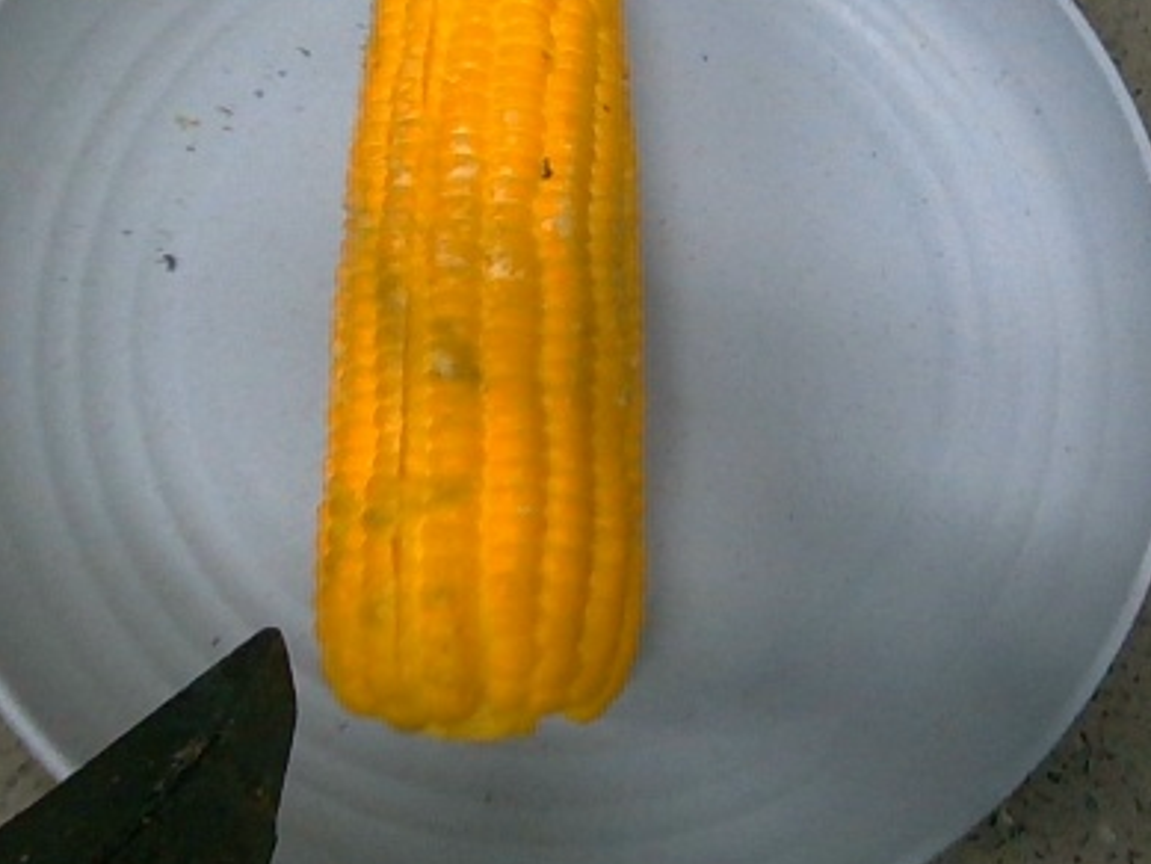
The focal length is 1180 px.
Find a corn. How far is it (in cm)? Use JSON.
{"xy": [477, 516], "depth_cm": 16.5}
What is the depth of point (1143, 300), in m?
0.22
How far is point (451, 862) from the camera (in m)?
0.18
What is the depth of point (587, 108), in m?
0.19
